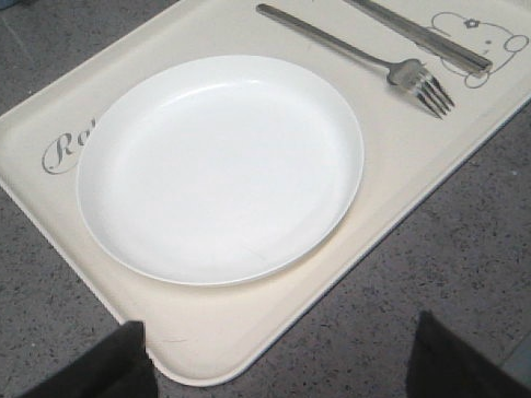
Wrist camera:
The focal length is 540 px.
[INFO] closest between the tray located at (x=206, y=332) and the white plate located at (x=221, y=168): The tray
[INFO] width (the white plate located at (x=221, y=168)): 0.187 m
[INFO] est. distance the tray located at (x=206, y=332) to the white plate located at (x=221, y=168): 0.117 m
